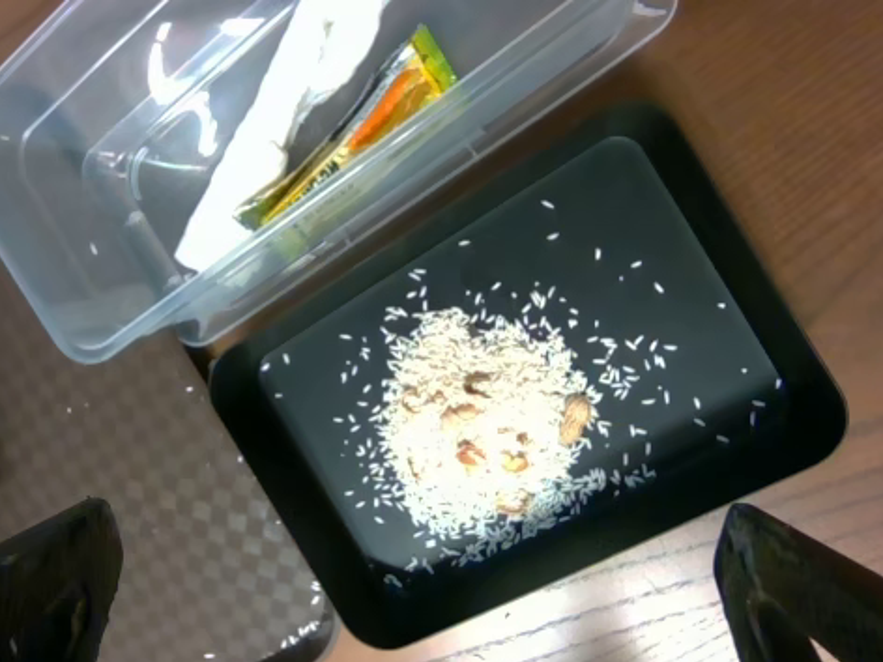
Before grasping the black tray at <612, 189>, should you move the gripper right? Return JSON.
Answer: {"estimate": true}
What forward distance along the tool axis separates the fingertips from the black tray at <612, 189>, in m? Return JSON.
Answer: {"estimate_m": 0.238}
